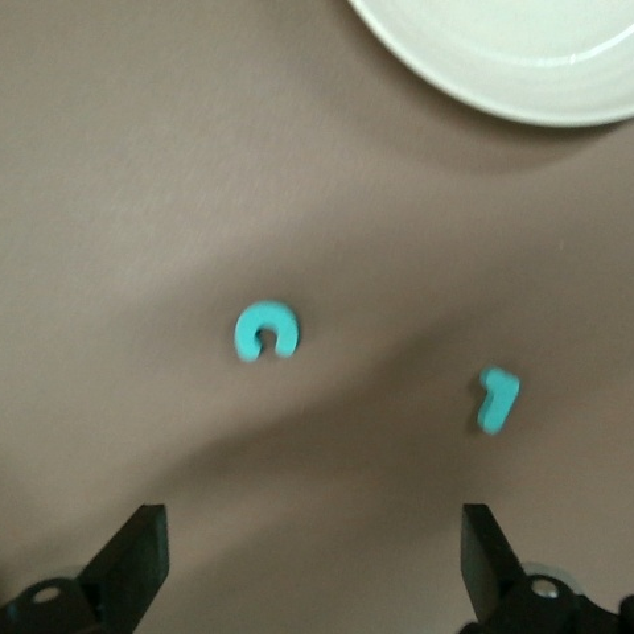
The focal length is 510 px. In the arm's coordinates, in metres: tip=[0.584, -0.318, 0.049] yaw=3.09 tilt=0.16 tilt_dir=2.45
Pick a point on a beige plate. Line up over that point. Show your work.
Beige plate: at (555, 79)
Spot straight below the gripper: (306, 444)
Offset right in the picture ≈ 0.103 m
Offset up in the picture ≈ 0.147 m
Picture right, in the arm's axes = (cos(yaw), sin(yaw)) = (cos(3.09), sin(3.09)) = (-0.999, 0.052)
Picture up, in the arm's axes = (-sin(yaw), cos(yaw)) = (-0.052, -0.999)
Move = offset right × picture right + offset up × picture up = 0.103 × (-0.999, 0.052) + 0.147 × (-0.052, -0.999) = (-0.111, -0.141) m
Goal = tip + move = (0.584, -0.318) + (-0.111, -0.141) = (0.473, -0.459) m
Distance to move = √((-0.111)² + (-0.141)²) = 0.179 m
Lined up already (within 0.02 m)? 0.179 ≥ 0.02, so no
